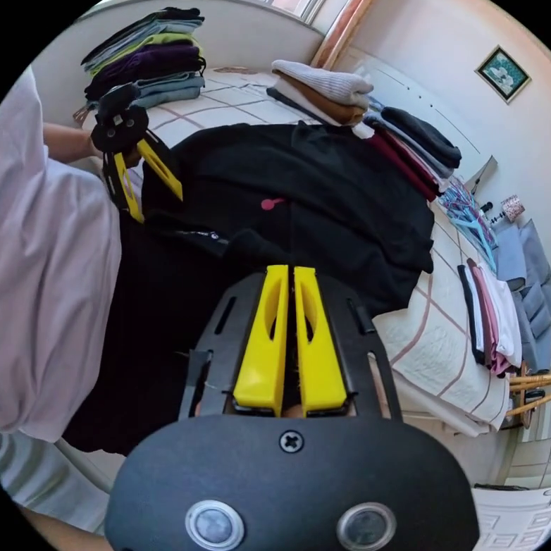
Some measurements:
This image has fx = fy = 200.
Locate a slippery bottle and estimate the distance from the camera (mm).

not in frame

